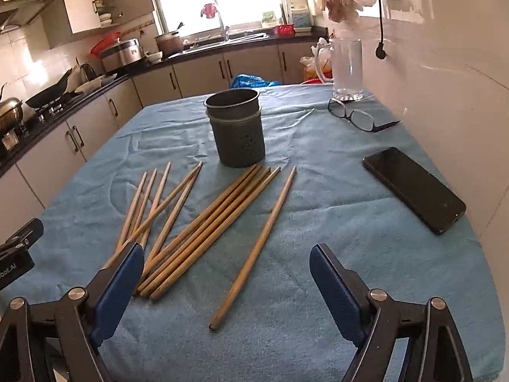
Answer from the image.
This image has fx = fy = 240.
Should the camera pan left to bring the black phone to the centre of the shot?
No.
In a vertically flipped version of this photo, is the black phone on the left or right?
Right.
